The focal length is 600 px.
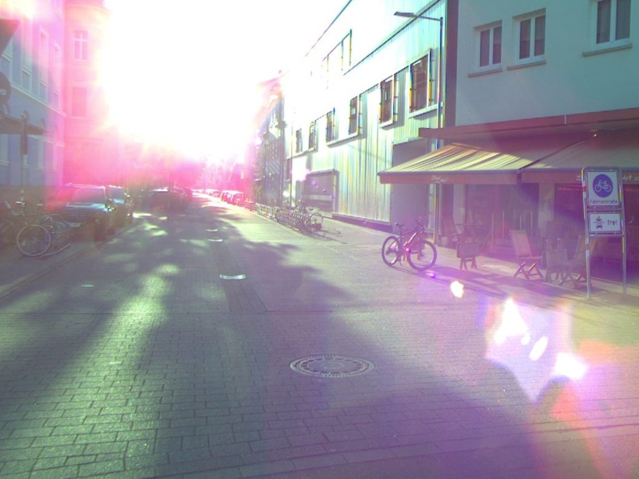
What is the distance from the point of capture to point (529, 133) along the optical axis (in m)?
16.5

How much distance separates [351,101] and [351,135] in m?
1.84

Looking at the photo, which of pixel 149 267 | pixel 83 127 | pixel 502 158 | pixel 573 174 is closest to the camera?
pixel 573 174

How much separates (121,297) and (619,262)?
1122 centimetres

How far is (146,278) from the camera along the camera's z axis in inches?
448

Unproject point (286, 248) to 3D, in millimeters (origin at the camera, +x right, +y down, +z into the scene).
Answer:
(-981, 257, 18040)

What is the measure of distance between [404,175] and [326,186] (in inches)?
853

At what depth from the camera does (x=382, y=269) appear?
13.1 metres

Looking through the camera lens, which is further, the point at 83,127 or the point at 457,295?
the point at 83,127

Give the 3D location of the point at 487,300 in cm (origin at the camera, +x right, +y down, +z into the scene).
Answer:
(265, 92, 942)

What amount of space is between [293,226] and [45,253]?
15.8 metres

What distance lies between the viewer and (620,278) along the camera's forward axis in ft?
38.8

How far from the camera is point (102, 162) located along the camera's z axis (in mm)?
45857

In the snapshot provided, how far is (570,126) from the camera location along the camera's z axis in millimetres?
15149

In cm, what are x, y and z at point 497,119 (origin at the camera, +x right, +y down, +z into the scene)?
(537, -348, 1773)

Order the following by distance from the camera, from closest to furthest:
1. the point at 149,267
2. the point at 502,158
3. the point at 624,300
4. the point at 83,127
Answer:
1. the point at 624,300
2. the point at 149,267
3. the point at 502,158
4. the point at 83,127

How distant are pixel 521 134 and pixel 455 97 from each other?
313 cm

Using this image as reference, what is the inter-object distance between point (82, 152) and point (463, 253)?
3312 centimetres

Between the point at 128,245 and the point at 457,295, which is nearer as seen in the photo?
the point at 457,295

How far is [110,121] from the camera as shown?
49.4 meters

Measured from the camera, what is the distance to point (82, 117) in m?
39.5

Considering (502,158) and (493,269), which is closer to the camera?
(493,269)

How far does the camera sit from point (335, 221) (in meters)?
31.7
